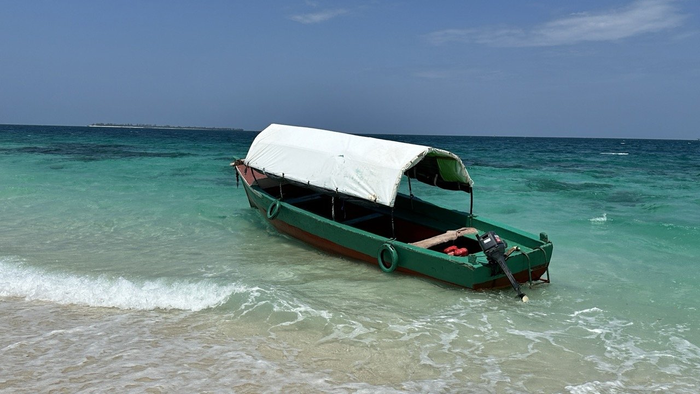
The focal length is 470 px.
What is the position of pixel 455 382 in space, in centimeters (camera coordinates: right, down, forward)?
(121, 212, 540)

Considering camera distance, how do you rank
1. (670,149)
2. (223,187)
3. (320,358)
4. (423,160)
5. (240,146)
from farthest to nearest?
(670,149) → (240,146) → (223,187) → (423,160) → (320,358)

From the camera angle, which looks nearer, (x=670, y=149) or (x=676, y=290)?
(x=676, y=290)

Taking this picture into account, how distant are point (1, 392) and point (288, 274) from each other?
5180 mm

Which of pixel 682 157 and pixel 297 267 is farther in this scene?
pixel 682 157

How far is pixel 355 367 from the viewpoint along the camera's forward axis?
5.61 meters

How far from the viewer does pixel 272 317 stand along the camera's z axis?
23.1ft

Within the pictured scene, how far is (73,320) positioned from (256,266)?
12.2 feet

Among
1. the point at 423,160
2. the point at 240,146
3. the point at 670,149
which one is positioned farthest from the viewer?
the point at 670,149

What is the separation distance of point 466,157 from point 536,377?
45498 millimetres

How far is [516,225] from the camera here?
48.8 feet

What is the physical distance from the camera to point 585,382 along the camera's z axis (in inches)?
221

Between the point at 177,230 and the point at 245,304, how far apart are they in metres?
6.16

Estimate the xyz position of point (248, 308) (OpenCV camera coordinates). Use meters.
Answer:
(-1.57, 1.73, 7.32)

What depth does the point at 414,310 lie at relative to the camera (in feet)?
25.2

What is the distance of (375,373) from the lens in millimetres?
5512

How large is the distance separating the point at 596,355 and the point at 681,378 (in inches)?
37.2

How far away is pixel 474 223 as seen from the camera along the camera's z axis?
10414 millimetres

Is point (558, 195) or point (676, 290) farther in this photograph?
point (558, 195)

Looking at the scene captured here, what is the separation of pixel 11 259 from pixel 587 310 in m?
10.9

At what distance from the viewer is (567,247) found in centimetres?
1222

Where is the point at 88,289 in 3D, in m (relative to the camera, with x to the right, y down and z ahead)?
(-4.38, 1.54, 7.89)

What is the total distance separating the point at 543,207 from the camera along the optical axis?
1809 cm
